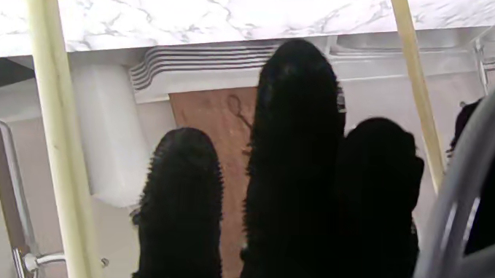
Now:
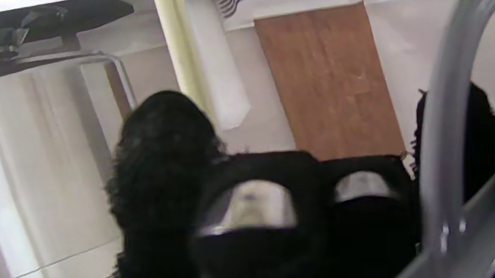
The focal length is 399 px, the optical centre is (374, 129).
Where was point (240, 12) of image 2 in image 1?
[155, 85]
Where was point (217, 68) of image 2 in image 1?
[121, 141]
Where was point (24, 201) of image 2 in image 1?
out of view
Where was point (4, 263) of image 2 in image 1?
out of view
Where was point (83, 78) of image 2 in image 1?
out of view
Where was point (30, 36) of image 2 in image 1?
out of view
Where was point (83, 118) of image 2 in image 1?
out of view
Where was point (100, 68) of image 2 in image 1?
out of view
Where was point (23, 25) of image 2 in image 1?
out of view
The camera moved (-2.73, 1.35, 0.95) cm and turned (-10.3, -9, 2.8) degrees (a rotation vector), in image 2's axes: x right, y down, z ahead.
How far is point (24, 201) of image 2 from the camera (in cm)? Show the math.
Match in image 1: out of view, so can't triangulate
Estimated depth ≈ 39.3 cm
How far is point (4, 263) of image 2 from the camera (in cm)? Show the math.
Match in image 1: out of view, so can't triangulate
Estimated depth ≈ 38.1 cm
